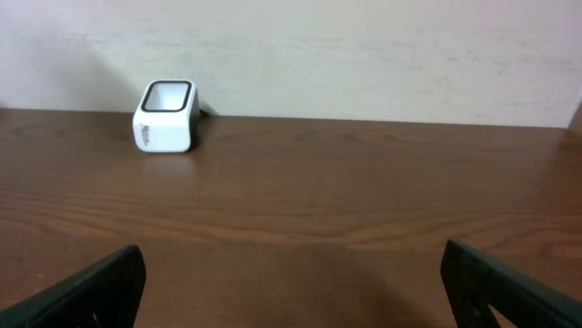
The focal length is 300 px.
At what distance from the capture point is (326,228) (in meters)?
0.341

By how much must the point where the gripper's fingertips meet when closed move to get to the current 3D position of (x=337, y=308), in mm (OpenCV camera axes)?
(43, 92, 161)

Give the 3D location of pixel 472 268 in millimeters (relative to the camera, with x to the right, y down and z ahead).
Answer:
(51, 29, 81)

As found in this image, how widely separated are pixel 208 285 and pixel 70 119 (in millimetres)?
523

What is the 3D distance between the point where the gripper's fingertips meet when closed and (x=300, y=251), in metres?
0.224

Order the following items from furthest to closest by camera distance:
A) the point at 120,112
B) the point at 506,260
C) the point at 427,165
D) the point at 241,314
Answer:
the point at 120,112 → the point at 427,165 → the point at 506,260 → the point at 241,314

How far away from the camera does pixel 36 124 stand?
56.5 centimetres

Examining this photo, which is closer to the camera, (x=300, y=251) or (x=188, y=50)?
(x=300, y=251)

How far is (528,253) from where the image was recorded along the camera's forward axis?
31.3 centimetres

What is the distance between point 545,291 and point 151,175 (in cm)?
44.4

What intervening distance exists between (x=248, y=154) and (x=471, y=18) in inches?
17.84

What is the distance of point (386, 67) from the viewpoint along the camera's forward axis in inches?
21.96

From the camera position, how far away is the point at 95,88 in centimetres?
60.2

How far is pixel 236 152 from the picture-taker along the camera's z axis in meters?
0.487

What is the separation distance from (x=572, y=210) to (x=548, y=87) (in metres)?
0.312

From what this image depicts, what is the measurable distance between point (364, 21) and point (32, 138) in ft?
2.034

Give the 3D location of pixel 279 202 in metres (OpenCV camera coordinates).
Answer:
(-0.011, 0.051, 0.379)

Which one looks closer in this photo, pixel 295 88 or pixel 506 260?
pixel 506 260

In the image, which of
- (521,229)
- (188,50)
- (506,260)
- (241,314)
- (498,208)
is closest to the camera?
(241,314)

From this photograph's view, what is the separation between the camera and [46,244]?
0.309 meters

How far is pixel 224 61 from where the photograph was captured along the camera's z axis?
0.565 metres

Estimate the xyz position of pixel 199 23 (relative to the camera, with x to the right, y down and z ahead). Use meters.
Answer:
(-0.161, -0.252, 0.532)

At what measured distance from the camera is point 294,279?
280mm

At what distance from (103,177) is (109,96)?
26.9 centimetres

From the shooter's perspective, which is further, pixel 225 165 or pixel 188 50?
pixel 188 50

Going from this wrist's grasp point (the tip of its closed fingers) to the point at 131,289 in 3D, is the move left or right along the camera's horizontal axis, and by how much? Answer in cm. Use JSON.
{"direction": "left", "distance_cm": 4.6}

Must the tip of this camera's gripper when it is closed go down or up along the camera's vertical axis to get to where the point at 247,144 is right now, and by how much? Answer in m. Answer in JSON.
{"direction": "up", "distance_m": 0.067}
